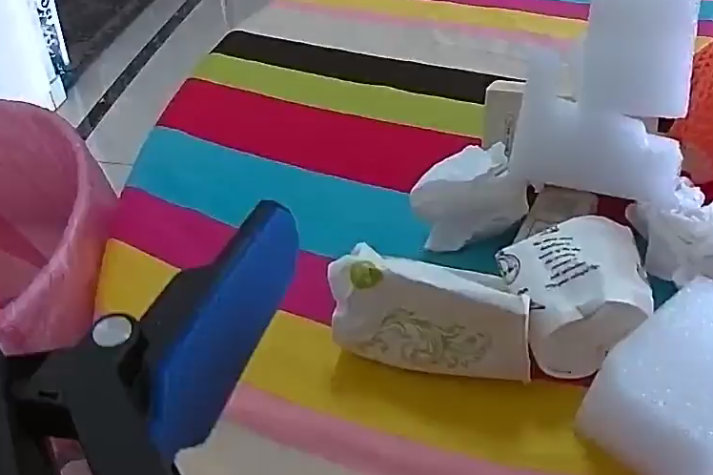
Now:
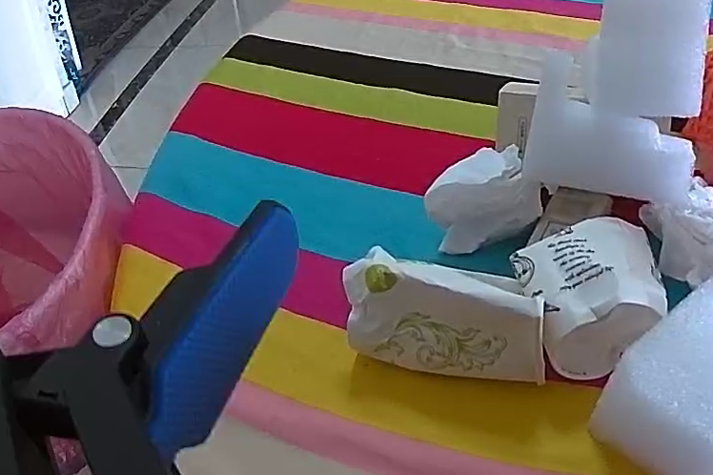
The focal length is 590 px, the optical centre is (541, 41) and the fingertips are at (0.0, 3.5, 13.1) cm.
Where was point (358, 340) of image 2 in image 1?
[343, 336]
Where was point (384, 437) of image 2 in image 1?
[370, 434]
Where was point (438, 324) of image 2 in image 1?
[423, 320]
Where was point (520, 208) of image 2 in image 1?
[507, 206]
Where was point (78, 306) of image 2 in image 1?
[63, 301]
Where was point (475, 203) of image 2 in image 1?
[461, 201]
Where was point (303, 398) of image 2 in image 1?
[289, 395]
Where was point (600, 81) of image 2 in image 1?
[586, 80]
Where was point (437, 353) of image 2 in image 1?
[422, 350]
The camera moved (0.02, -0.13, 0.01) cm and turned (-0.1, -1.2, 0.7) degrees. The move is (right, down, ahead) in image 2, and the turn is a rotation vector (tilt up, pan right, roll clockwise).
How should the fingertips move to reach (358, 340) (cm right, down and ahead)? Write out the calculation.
In image 1: (343, 336)
Lens distortion: too large to triangulate
Depth by eye ≈ 21.6 cm
Right of the camera ≈ -7.7 cm
Down from the camera ≈ 12.5 cm
From the fingertips = (right, down, depth) - fingertips = (-7.7, 12.5, 21.6) - (0.0, 3.5, 13.1) = (-7.7, 9.0, 8.5) cm
Would closing now pinch that exact spot? no
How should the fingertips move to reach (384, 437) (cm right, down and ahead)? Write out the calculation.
In image 1: (370, 434)
Lens distortion: too large to triangulate
Depth by eye ≈ 19.4 cm
Right of the camera ≈ -6.4 cm
Down from the camera ≈ 16.1 cm
From the fingertips = (right, down, depth) - fingertips = (-6.4, 16.1, 19.4) - (0.0, 3.5, 13.1) = (-6.4, 12.6, 6.3) cm
Would closing now pinch that exact spot? no
